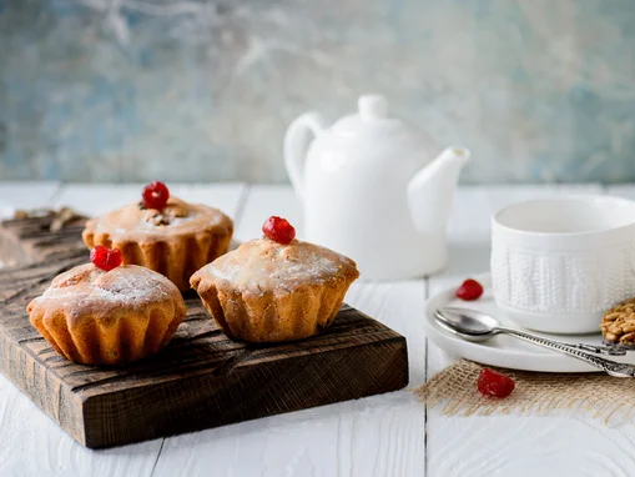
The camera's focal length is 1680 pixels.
Query: Could you figure out which of the white ceramic teapot and the golden brown muffin at pixel 275,290 is farther away?
Result: white ceramic teapot
Query: i need the depth for the metal teaspoon at pixel 492,327
In centimeters, please. Number only.
Result: 92.0
Query: I need to know which of the surface at 266,96 and the white ceramic cup is farther from the camera.
Result: surface at 266,96
Query: what is distance of the white saucer to the camera
In centimeters, please. Number only.
Result: 88.0
